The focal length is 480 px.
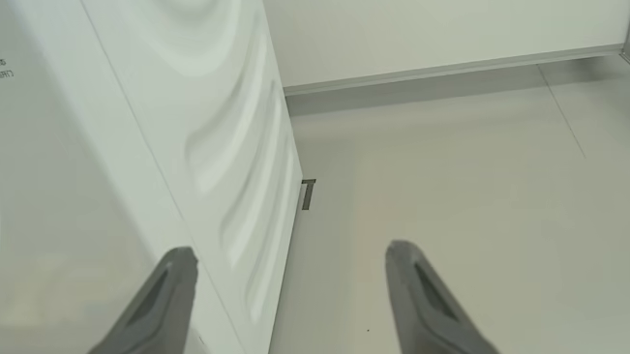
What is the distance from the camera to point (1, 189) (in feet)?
0.977

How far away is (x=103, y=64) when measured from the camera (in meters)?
0.291

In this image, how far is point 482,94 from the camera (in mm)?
973

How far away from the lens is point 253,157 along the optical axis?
1.854 ft

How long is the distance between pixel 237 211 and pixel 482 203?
1.323ft

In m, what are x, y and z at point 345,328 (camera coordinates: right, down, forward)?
(0.038, 0.189, 0.594)

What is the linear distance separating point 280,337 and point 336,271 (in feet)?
0.412

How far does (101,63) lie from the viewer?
290 millimetres

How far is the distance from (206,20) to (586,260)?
1.767ft

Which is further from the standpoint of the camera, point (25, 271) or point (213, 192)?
point (213, 192)

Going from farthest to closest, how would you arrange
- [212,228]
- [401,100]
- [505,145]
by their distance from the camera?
1. [401,100]
2. [505,145]
3. [212,228]

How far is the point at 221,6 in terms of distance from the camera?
1.623 ft

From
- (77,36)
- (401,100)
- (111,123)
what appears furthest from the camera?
(401,100)

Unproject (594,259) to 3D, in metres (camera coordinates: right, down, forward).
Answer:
(0.354, 0.105, 0.614)

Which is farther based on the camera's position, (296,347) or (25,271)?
(296,347)

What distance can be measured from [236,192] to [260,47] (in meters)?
0.223

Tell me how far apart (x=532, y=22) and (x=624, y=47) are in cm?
17.6

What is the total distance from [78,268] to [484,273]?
489 mm

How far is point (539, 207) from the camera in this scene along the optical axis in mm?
705

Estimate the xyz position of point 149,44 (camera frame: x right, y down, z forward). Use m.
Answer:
(-0.122, -0.098, 0.349)

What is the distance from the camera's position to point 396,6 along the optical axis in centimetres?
85.3

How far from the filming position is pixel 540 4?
2.747 feet
